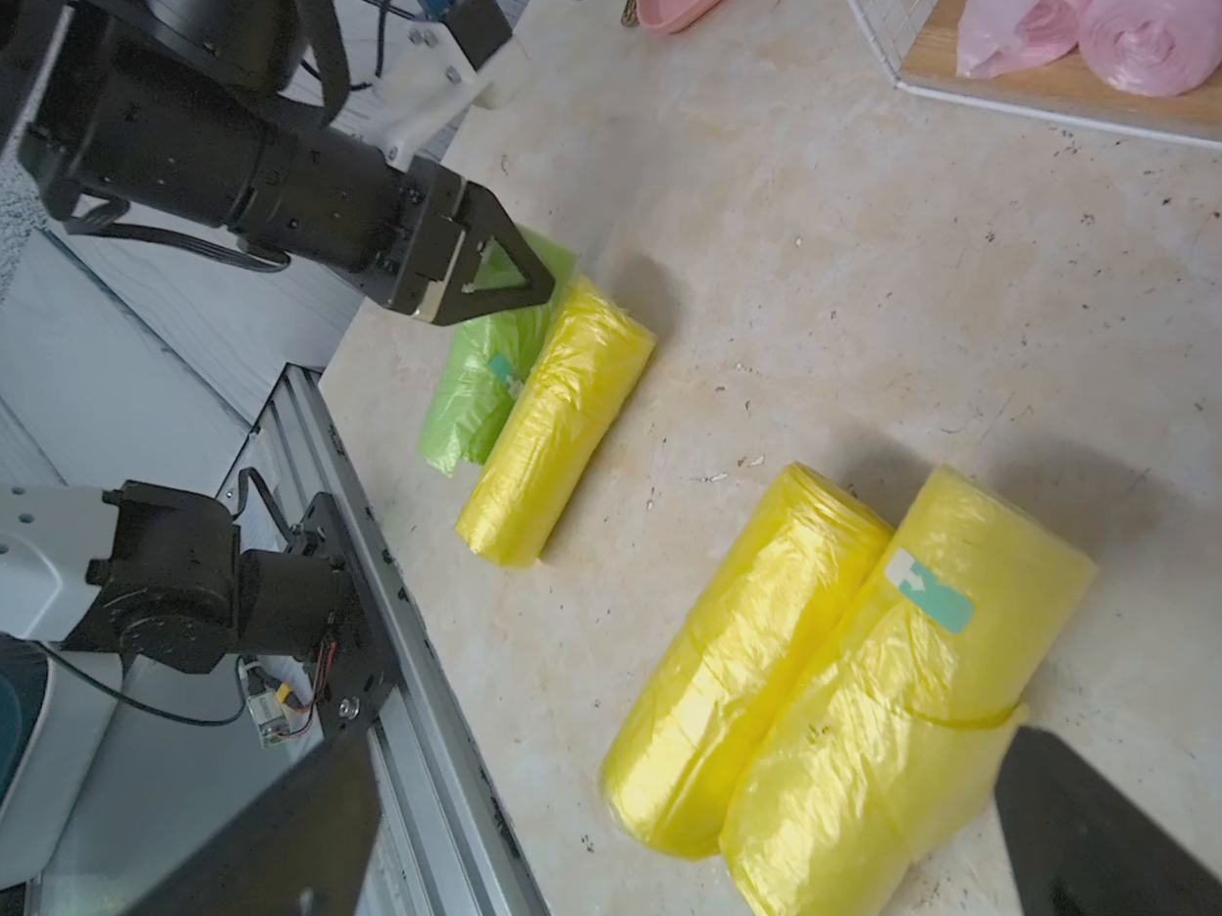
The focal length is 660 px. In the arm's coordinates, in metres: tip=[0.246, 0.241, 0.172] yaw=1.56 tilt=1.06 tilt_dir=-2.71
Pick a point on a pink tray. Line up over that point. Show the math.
Pink tray: at (676, 1)
Going straight down, the gripper lands at: (956, 732)
Gap right in the picture: about -0.130 m
Gap up in the picture: about 0.404 m
Picture right, in the arm's axes = (cos(yaw), sin(yaw)) = (cos(1.56), sin(1.56)) = (0.011, 1.000)
Picture up, in the arm's axes = (-sin(yaw), cos(yaw)) = (-1.000, 0.011)
Move = gap right * picture right + gap up * picture up = -0.130 * (0.011, 1.000) + 0.404 * (-1.000, 0.011) = (-0.405, -0.126) m
Goal = tip + move = (0.246, 0.241) + (-0.405, -0.126) = (-0.159, 0.115) m
Length of the move = sqrt((-0.405)^2 + (-0.126)^2) = 0.424 m
Lined up before moving (within 0.02 m)? 0.424 >= 0.02, so no
